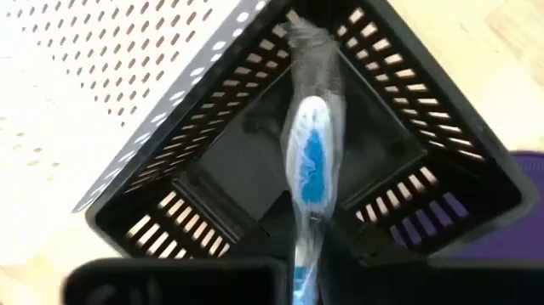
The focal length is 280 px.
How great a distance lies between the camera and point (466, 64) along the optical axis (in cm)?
12.8

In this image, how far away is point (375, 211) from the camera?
15.1 centimetres

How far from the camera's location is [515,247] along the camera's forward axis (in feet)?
0.49

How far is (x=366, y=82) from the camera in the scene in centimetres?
13.9

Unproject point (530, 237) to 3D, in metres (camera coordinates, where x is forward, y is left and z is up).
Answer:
(0.146, -0.139, -0.046)

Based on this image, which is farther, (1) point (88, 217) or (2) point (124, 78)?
(2) point (124, 78)

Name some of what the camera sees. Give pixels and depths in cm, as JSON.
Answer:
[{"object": "black tray", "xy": [254, 145], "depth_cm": 16.0}, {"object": "blue-and-white toothbrush", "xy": [310, 166], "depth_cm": 8.8}]

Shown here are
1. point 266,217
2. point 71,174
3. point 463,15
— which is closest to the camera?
point 266,217

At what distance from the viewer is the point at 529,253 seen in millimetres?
149

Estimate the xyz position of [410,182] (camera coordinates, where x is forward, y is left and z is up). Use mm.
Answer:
(144, -73, -16)

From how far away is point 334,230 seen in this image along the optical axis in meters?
0.07

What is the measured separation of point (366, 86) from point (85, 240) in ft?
0.76

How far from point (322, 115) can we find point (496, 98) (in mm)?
103

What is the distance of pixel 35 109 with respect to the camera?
15.3 cm

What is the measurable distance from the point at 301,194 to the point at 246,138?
0.254 ft

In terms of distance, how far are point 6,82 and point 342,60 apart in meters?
0.18

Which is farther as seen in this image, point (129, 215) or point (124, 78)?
point (124, 78)

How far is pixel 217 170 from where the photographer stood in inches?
6.70
